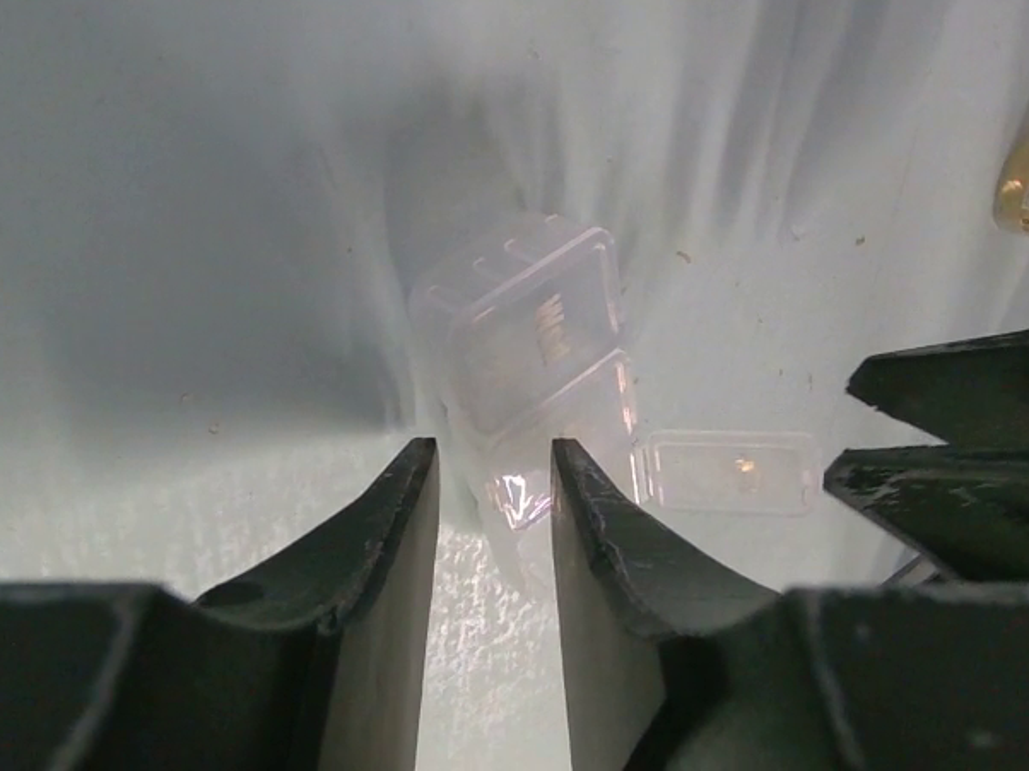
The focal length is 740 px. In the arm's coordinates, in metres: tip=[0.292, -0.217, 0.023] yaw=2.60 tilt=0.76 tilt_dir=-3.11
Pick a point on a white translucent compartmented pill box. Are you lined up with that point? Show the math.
White translucent compartmented pill box: pixel (523, 359)
Going straight down, the gripper lands at: (493, 455)
Error right in the picture: about 0.005 m
Error up in the picture: about 0.021 m
Picture right, in the arm's axes = (cos(yaw), sin(yaw)) = (cos(2.60), sin(2.60)) = (-0.857, 0.516)
Picture up, in the arm's axes = (-sin(yaw), cos(yaw)) = (-0.516, -0.857)
Move = error right * picture right + error up * picture up = 0.005 * (-0.857, 0.516) + 0.021 * (-0.516, -0.857) = (-0.015, -0.015) m
Goal = tip + move = (0.292, -0.217) + (-0.015, -0.015) = (0.277, -0.232) m
Distance to move = sqrt((-0.015)^2 + (-0.015)^2) = 0.021 m
Lined up (within 0.02 m)? 0.021 >= 0.02, so no
